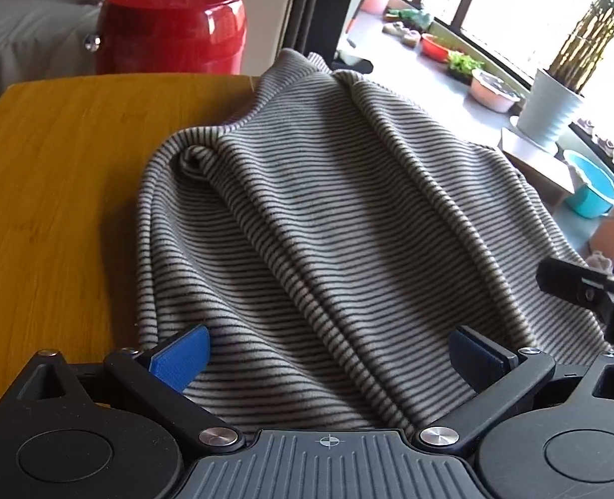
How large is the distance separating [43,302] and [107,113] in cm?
18.4

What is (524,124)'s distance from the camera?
1.660 meters

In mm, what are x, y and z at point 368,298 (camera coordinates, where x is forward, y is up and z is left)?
(188, -25, -31)

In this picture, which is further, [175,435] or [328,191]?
[328,191]

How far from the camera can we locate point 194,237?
0.196 m

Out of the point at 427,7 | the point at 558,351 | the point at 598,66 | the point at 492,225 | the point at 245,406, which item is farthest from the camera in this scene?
the point at 427,7

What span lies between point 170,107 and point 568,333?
0.354 m

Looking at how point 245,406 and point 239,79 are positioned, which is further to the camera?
point 239,79

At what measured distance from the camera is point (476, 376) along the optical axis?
4.37 inches

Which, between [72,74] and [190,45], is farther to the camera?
[72,74]

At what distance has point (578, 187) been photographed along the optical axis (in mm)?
1321

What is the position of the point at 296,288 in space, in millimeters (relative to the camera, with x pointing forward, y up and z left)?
(181, -19, 5)

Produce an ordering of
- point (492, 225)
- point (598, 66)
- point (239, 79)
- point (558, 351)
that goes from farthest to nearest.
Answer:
point (598, 66) → point (239, 79) → point (492, 225) → point (558, 351)

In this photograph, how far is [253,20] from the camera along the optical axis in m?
0.738

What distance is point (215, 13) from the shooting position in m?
0.473

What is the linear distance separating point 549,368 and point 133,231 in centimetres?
21.1

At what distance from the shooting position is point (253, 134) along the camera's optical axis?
0.232 metres

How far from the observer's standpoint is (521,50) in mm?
2049

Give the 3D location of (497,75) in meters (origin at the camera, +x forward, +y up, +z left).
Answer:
(2.131, 1.189, -1.297)

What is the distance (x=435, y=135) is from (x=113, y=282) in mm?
232

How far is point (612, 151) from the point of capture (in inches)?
58.94

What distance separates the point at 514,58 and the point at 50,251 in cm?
287.4

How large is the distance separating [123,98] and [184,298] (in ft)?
0.755
